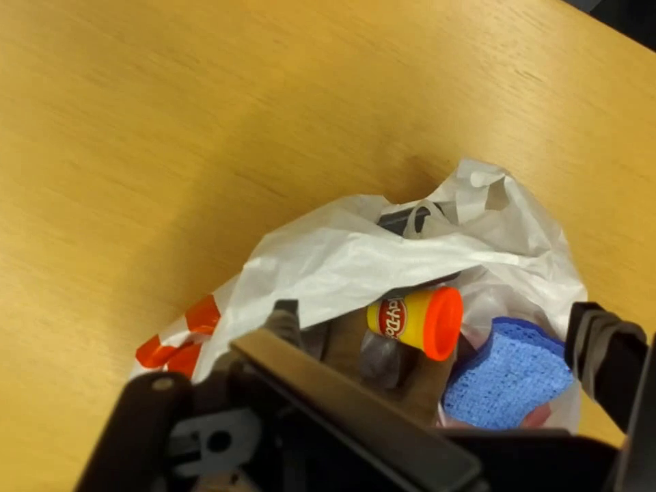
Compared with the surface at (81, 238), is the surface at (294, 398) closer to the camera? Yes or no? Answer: yes
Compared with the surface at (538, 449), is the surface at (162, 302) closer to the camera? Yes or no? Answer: no
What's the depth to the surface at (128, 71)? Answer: 350mm
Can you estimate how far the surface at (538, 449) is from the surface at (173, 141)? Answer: 335mm
